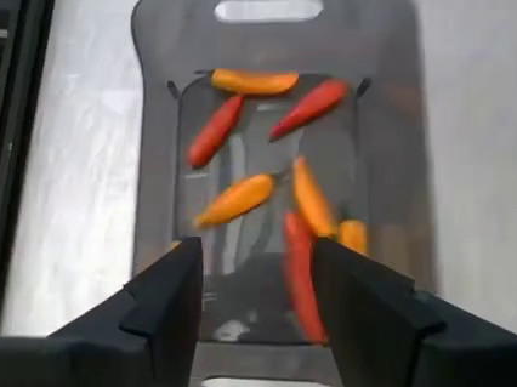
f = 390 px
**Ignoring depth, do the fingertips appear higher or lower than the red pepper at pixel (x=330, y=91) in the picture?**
lower

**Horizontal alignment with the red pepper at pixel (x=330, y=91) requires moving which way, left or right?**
right

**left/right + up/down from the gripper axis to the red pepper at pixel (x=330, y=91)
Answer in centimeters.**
5.8 cm right and 3.0 cm up

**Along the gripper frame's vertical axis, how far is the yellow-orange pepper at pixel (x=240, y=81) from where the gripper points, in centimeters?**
3.6 cm up

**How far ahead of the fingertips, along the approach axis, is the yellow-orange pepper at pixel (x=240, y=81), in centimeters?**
16.8 cm

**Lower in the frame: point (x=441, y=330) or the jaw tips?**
point (x=441, y=330)

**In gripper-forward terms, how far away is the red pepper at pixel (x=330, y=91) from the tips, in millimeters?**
166 mm

